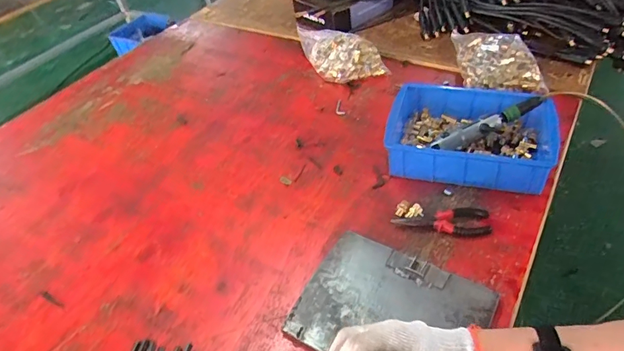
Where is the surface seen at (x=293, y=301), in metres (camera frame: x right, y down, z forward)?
(-0.026, 0.191, 0.662)

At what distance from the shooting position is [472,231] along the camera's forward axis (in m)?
0.694

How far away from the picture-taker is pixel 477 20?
3.630 ft

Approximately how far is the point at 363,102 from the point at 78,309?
2.192 feet

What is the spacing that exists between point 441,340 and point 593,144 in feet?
5.868

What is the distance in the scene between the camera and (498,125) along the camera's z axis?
2.627 ft

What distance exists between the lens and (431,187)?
772mm

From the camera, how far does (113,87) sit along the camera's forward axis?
120.1cm

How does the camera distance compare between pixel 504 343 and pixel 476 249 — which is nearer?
pixel 504 343

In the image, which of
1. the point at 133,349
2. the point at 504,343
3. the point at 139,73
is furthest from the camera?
the point at 139,73

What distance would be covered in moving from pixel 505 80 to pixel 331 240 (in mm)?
553

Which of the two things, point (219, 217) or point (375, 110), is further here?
point (375, 110)

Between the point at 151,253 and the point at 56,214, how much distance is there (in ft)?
0.730

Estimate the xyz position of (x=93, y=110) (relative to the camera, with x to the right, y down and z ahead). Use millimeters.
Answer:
(-534, -160, 1128)

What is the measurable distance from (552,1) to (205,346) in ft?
3.531

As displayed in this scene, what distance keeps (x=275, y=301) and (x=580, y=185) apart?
5.001ft

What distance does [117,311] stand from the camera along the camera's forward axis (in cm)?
70.3

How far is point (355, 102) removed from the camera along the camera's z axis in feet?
3.238

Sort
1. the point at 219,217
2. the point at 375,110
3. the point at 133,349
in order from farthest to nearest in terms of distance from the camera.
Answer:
the point at 375,110 → the point at 219,217 → the point at 133,349

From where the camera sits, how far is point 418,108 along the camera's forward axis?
881 mm

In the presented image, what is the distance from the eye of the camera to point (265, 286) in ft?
2.244

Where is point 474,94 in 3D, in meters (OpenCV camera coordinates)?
(0.323, -0.161, 0.828)

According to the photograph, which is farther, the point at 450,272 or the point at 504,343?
the point at 450,272
